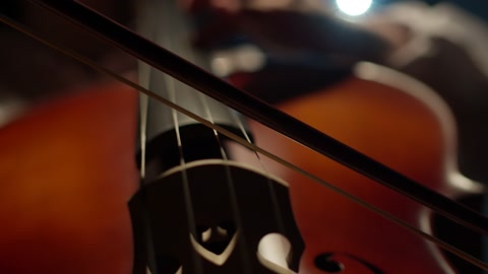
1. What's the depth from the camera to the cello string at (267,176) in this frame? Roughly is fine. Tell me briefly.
About 20 inches from the camera.
